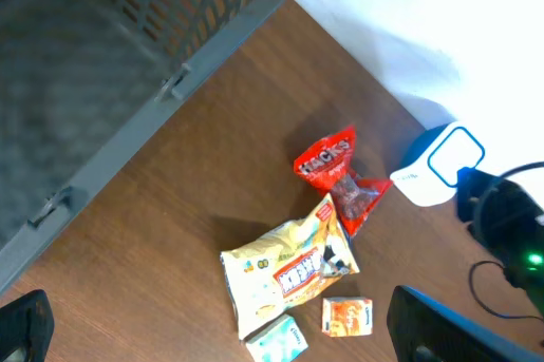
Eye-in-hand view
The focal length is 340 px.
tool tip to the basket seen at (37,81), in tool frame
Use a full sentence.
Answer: In the tool frame, the basket seen at (37,81) is offset from the fingertips by 23.2 cm left, 0.3 cm up and 36.7 cm forward.
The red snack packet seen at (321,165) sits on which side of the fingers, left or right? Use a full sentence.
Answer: The red snack packet seen at (321,165) lies to the gripper's right.
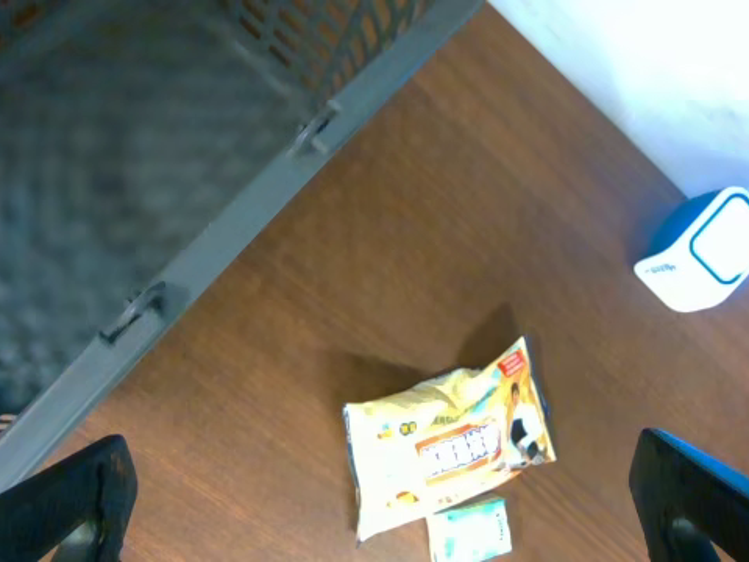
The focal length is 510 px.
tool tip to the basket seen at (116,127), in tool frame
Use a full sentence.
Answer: In the tool frame, the basket seen at (116,127) is offset from the fingertips by 23.1 cm left, 0.2 cm up and 37.1 cm forward.
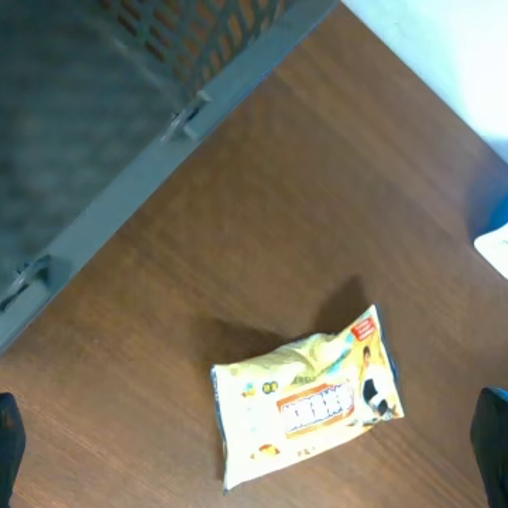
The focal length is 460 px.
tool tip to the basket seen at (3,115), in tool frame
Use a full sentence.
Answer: In the tool frame, the basket seen at (3,115) is offset from the fingertips by 23.4 cm left, 0.2 cm up and 37.1 cm forward.
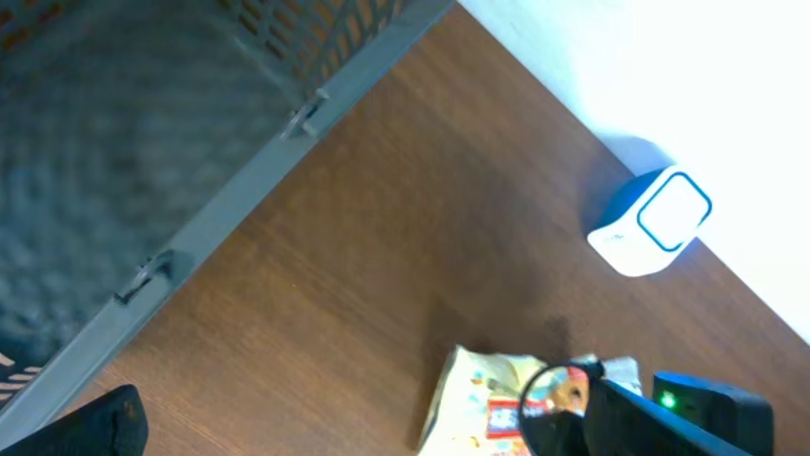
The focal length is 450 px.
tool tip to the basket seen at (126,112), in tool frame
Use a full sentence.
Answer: In the tool frame, the basket seen at (126,112) is offset from the fingertips by 23.4 cm left, 0.2 cm up and 37.1 cm forward.
